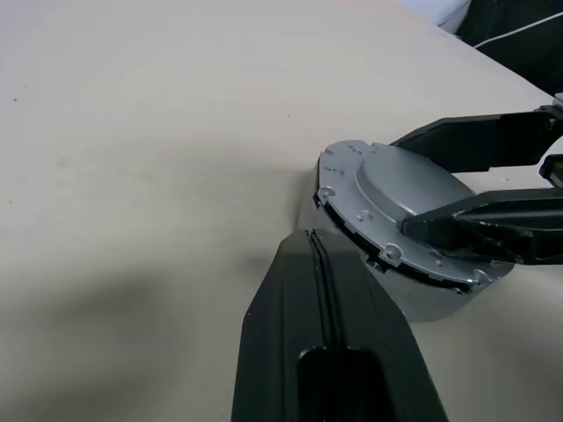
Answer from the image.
### Distance, the lid located at (396, 189) to the motor housing located at (423, 304) in cm? Return JSON.
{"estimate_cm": 5}

### Camera-wise, the lid located at (396, 189) or the point at (413, 134), which is closer? Return JSON.
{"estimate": "lid located at (396, 189)"}

### The motor housing located at (423, 304) is less than 24 cm from camera, true? Return JSON.
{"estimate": true}

### I'm trying to figure out if the point at (442, 243) or the point at (125, 172) is closer to the camera. Which? Return JSON.
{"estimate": "point at (442, 243)"}

### What's the camera depth reading for the point at (359, 232) in cm? Return JSON.
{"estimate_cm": 13}

